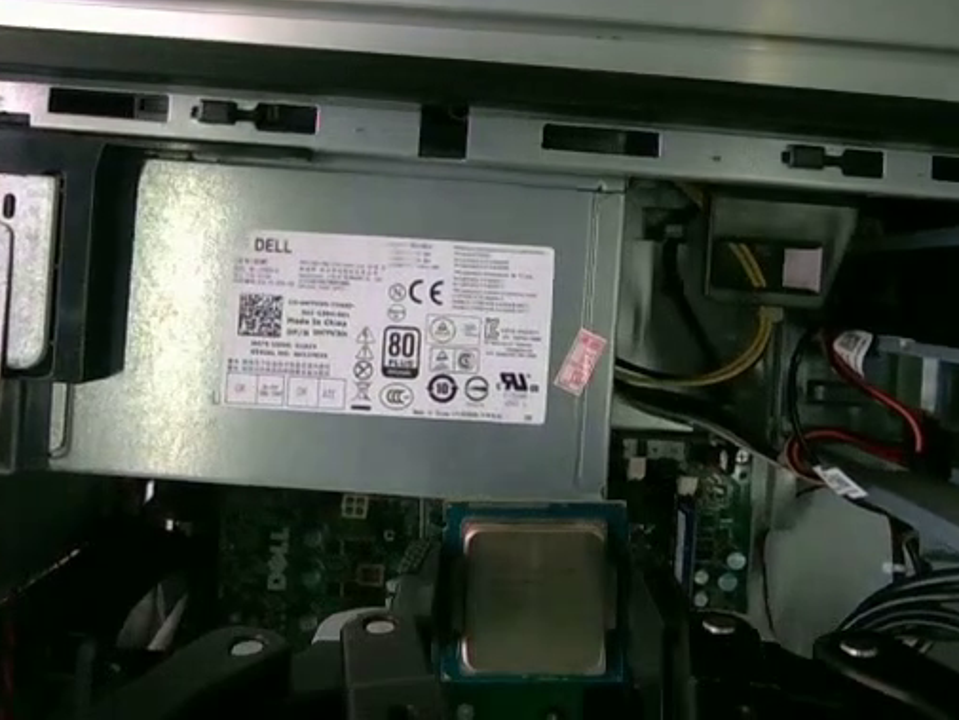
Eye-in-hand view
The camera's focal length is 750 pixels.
the power supply long side: 110 millimeters
measured distance the cpu @ (536, 593) to the power supply @ (342, 331): 74 millimeters
object width the power supply: 77 millimeters
farther object (the cpu | the power supply): the power supply
